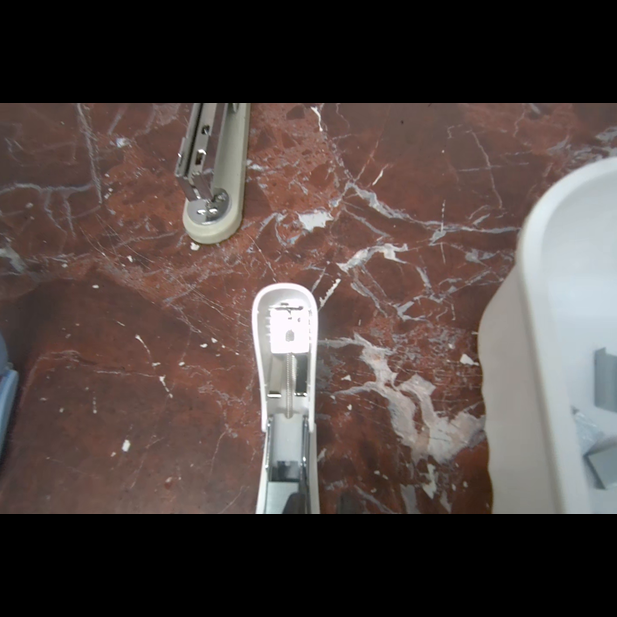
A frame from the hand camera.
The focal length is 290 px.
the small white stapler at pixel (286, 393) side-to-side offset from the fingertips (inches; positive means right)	-0.4
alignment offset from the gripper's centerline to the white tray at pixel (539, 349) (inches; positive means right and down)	(2.4, -2.0)
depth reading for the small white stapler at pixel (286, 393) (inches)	5.0
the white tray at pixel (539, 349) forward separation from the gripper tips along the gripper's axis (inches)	0.3
